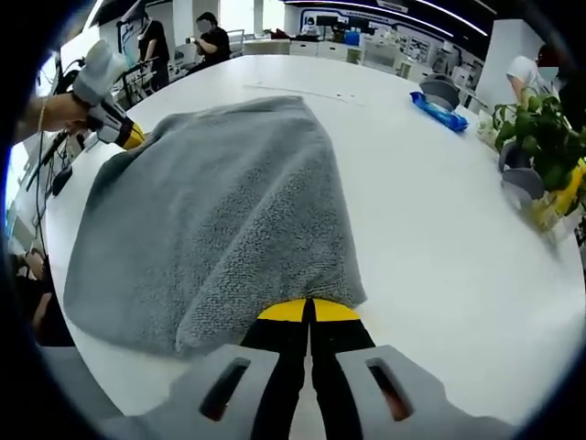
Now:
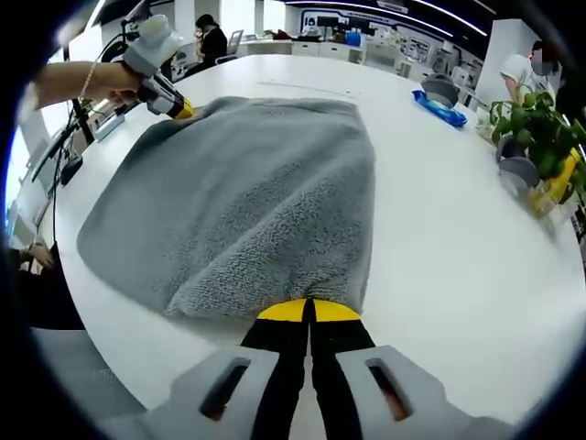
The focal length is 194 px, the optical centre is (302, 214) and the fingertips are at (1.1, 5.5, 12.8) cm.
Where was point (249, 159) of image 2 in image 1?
[209, 174]
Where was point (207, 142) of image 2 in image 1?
[162, 168]
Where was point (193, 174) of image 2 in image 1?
[157, 203]
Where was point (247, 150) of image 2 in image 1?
[205, 166]
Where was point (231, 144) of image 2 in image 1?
[187, 164]
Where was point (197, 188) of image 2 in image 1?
[165, 216]
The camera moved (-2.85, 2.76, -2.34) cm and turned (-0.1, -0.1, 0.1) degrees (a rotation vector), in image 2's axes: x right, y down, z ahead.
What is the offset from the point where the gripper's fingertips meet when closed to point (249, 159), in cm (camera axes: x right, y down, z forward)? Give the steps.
In image 1: (209, 174)
Lens distortion: too large to triangulate
Estimated depth ≈ 17.7 cm
Right of the camera ≈ -5.2 cm
Down from the camera ≈ -5.4 cm
From the fingertips = (right, down, depth) - fingertips = (-5.2, -5.4, 17.7) - (1.1, 5.5, 12.8) = (-6.3, -10.9, 4.9) cm
Would the fingertips close on that exact spot? no
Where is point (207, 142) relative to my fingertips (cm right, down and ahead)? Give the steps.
In image 1: (162, 168)
Lens distortion: too large to triangulate
Estimated depth ≈ 19.3 cm
Right of the camera ≈ -11.0 cm
Down from the camera ≈ -8.3 cm
From the fingertips = (right, down, depth) - fingertips = (-11.0, -8.3, 19.3) - (1.1, 5.5, 12.8) = (-12.1, -13.8, 6.5) cm
Would the fingertips close on that exact spot? no
